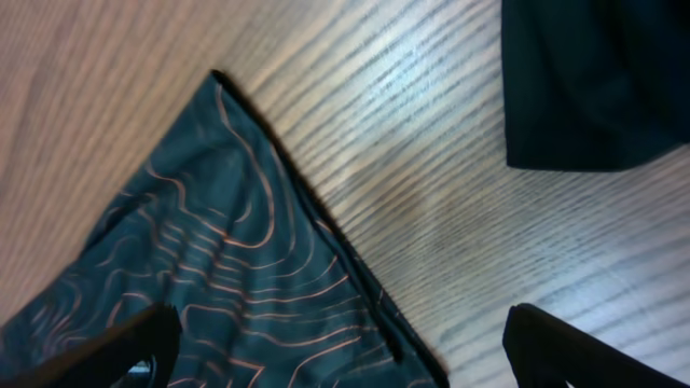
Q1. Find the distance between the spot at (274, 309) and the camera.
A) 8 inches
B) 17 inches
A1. A

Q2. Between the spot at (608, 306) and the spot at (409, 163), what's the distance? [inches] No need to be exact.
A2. 4 inches

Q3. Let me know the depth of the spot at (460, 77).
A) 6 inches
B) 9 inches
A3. A

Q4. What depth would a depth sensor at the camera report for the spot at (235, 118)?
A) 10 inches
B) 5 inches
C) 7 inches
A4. C

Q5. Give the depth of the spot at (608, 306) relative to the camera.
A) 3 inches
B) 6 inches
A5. B

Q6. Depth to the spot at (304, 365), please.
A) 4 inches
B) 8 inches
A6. B

